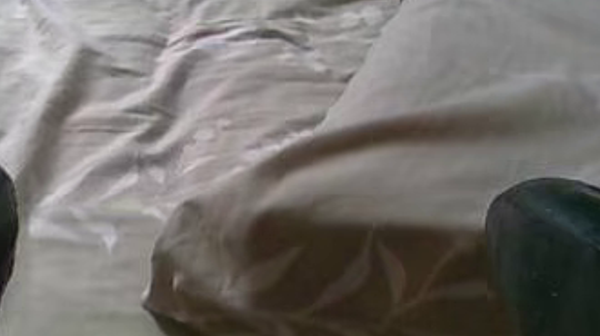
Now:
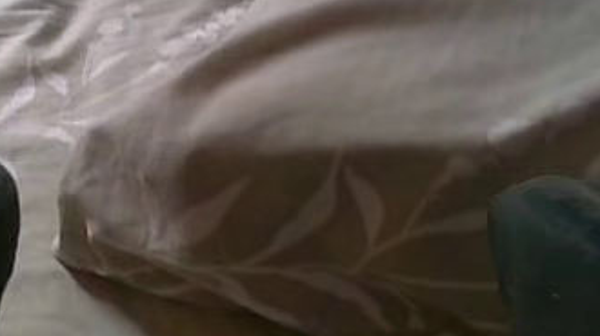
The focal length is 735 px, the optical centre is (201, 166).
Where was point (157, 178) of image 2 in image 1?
[233, 239]
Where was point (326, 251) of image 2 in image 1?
[359, 308]
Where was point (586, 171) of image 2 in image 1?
hidden
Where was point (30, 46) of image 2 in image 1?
[137, 142]
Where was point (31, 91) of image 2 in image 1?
[135, 177]
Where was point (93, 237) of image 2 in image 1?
[177, 286]
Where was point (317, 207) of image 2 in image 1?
[355, 272]
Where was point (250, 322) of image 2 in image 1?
out of view
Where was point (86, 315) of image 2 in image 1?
out of view
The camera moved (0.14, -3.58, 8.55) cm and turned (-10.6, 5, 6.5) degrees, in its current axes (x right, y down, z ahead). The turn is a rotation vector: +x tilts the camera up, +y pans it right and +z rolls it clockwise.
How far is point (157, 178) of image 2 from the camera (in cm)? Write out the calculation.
Same point in image 1: (233, 239)
Lens distortion: small
Without the rotation = (233, 239) rotated by (10.6, -5, -6.5) degrees = (169, 102)
Disparity in y = 102 − 178 = -76 px
Pixels from centre = 102 − 166 = -64 px
Depth = (focal length × move down − pixels from centre × move ahead) ÷ disparity = (735 × (-3.58) − (-64) × 8.55) ÷ (-76) = (-2631.3 − (-547.2)) ÷ (-76) = -2084.1 ÷ (-76) = 27.4 cm
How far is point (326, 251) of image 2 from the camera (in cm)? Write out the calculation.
Same point in image 1: (359, 308)
Lens distortion: small
Without the rotation = (359, 308) rotated by (10.6, -5, -6.5) degrees = (298, 155)
Disparity in y = 155 − 251 = -96 px
Pixels from centre = 155 − 166 = -11 px
Depth = (focal length × move down − pixels from centre × move ahead) ÷ disparity = (735 × (-3.58) − (-11) × 8.55) ÷ (-96) = (-2631.3 − (-94.05)) ÷ (-96) = -2537.25 ÷ (-96) = 26.4 cm
